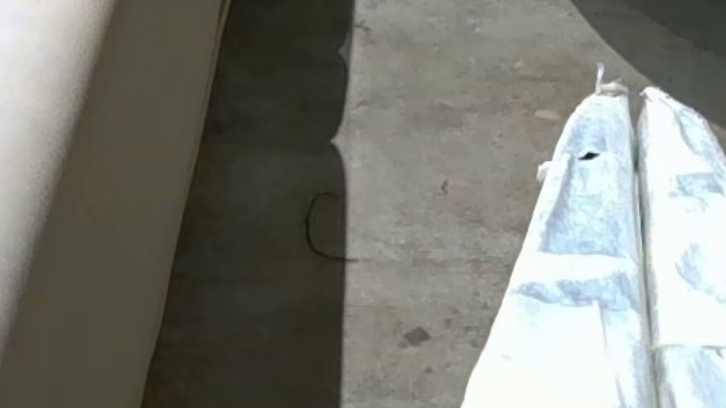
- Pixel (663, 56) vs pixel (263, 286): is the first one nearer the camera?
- nope
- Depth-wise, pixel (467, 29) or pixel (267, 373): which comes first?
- Pixel (267, 373) is nearer.
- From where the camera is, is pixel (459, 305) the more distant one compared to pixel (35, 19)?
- yep
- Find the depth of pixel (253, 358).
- The depth is 84.0 cm.
